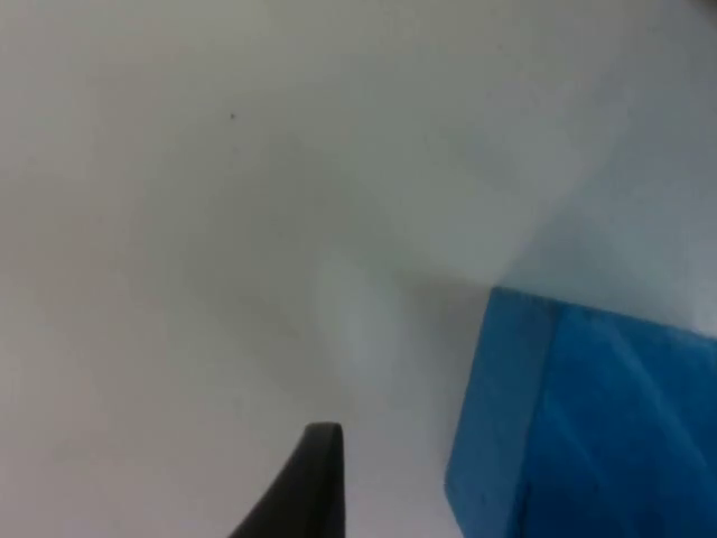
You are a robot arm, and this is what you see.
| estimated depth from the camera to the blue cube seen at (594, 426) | 0.115 m |
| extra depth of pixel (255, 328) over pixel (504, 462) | 0.039 m |
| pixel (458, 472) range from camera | 0.153 m |
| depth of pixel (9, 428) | 0.162 m |
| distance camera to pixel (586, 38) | 0.163 m |
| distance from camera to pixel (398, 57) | 0.162 m |
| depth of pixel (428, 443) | 0.164 m |
